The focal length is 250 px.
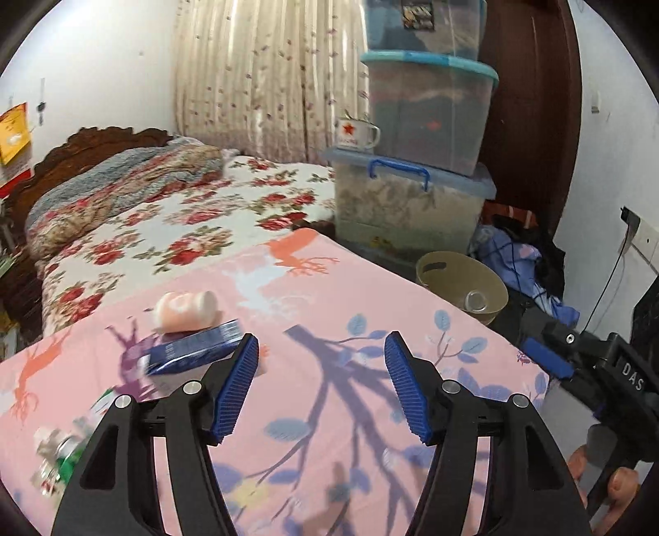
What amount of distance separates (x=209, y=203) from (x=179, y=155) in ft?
2.432

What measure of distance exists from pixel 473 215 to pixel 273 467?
0.635 meters

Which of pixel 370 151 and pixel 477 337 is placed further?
pixel 370 151

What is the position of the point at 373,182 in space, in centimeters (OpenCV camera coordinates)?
(13.0, -24.5, 61.6)

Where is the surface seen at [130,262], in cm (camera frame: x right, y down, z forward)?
(-58.8, -4.5, 61.1)

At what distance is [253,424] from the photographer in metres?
0.221

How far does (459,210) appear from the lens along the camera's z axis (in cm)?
53.6

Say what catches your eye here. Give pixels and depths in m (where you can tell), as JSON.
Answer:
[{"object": "green-labelled plastic bottle", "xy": [61, 458]}, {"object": "pink printed cloth", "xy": [337, 379], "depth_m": 0.274}, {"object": "flowered bed", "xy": [176, 222], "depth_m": 0.850}, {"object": "blue wrapper", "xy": [193, 350], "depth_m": 0.234}, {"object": "beige trash bin", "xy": [461, 283], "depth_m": 0.557}, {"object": "star mug", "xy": [354, 131], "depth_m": 0.578}]

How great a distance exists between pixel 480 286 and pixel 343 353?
416mm

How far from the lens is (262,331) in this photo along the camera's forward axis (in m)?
0.334

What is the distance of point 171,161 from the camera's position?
51.85 inches

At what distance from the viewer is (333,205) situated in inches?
37.82

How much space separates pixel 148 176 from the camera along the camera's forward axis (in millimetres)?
1192

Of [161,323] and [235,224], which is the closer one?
[161,323]

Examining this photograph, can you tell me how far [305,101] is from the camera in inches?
46.63

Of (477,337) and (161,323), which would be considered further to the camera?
(477,337)

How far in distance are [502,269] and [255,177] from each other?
1.277m

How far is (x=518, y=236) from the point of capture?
2.341 feet
